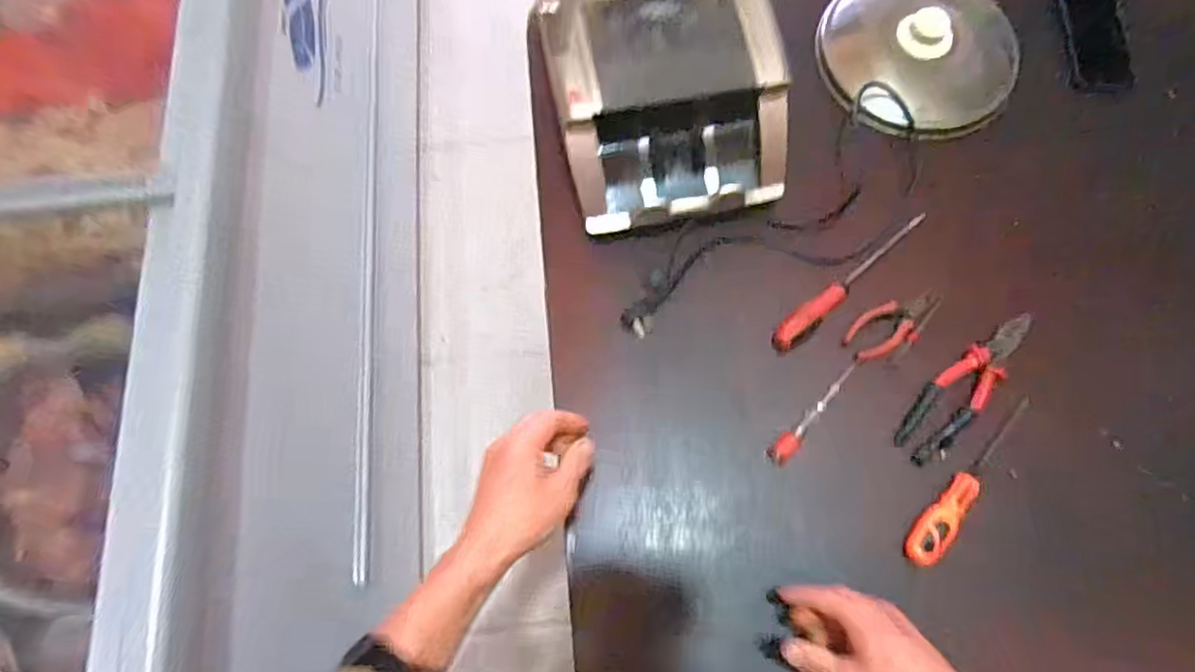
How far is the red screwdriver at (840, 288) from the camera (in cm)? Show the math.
Edge pixels: (773, 347), (924, 213)
Real size parallel to the image plane ≈ 23.6 cm
Apparent size = √((924 - 773)² + (347 - 213)²) = 202 px
Focal length ≈ 640 px
Distance = focal length × real size / apparent size = 640 × 23.6 / 202 = 74.8 cm
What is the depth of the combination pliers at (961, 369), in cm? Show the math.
Edge pixels: (1032, 316), (911, 455)
Real size parallel to the image plane ≈ 20.4 cm
Apparent size = √((1032 - 911)² + (455 - 316)²) = 184 px
Distance = focal length × real size / apparent size = 640 × 20.4 / 184 = 71.0 cm
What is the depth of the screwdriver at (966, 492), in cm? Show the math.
Edge pixels: (1026, 396), (919, 568)
Real size parallel to the image plane ≈ 21.4 cm
Apparent size = √((1026 - 919)² + (568 - 396)²) = 203 px
Distance = focal length × real size / apparent size = 640 × 21.4 / 203 = 67.5 cm
